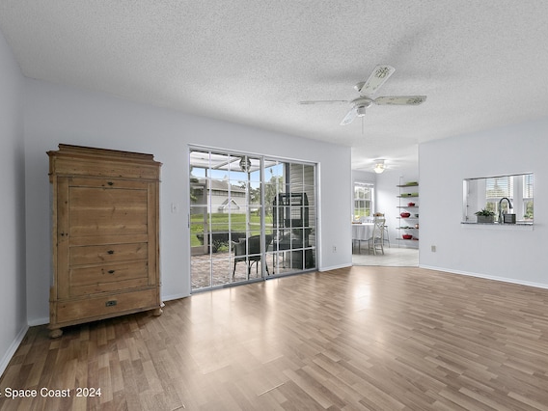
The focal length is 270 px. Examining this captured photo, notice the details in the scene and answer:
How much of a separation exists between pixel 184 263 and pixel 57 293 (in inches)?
56.3

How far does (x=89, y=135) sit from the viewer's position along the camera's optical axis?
3080 mm

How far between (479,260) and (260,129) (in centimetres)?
440

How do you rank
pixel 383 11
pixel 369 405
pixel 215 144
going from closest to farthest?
pixel 369 405
pixel 383 11
pixel 215 144

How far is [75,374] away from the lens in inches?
75.2

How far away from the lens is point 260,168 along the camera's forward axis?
454 centimetres

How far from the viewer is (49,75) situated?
275 centimetres

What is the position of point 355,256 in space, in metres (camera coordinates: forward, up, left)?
(7.04, -1.33, -2.14)

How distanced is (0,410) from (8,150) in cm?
190

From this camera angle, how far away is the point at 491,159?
4.50m

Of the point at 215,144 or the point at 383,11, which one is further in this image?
the point at 215,144

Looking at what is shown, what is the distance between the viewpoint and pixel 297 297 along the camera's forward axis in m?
3.56

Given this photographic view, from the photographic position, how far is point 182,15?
1920 millimetres

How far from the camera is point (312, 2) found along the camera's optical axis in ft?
5.84

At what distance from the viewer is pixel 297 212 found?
503 cm

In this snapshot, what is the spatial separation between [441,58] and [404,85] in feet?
1.73

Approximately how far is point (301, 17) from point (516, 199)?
5.09 metres

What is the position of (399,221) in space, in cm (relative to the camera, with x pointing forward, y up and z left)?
(908, -54, -426)

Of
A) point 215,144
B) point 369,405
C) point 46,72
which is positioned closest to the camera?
point 369,405

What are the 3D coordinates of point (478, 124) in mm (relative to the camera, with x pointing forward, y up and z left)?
(4304, 1292, -3274)

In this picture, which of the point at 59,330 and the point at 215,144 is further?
the point at 215,144

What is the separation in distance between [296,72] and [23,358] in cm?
340

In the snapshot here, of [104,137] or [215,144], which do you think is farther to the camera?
[215,144]
